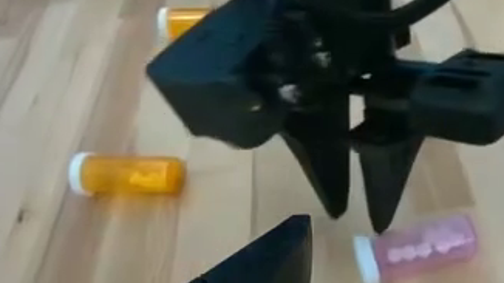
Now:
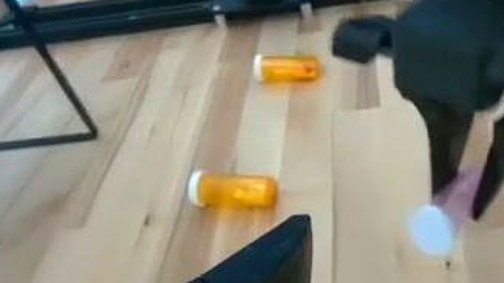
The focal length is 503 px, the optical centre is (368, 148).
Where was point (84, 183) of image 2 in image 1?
out of view
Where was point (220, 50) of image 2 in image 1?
[121, 3]
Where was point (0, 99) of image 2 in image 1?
out of view
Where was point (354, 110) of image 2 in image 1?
hidden
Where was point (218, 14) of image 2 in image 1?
out of view
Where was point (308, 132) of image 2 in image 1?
hidden
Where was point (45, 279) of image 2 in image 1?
out of view
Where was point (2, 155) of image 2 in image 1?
out of view
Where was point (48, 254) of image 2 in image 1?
out of view
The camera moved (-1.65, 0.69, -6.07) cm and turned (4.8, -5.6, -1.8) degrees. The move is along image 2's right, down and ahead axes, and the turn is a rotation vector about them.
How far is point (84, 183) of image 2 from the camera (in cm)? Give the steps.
Match in image 1: out of view, so can't triangulate
Estimated depth ~ 42.9 cm
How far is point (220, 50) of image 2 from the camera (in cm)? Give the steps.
Match in image 1: (121, 3)
Lens distortion: small
Without the rotation = (121, 3) rotated by (-4.8, 5.6, 1.8) degrees = (187, 46)
Shift in x = 187 - 220 = -33 px
Pixels from centre = 187 - 368 = -181 px
Depth = (focal length * move right - pixels from centre * move ahead) / shift = (503 * (-1.65) - (-181) * (-6.07)) / (-33) = (-829.95 - 1098.67) / (-33) = -1928.62 / (-33) = 58.4 cm
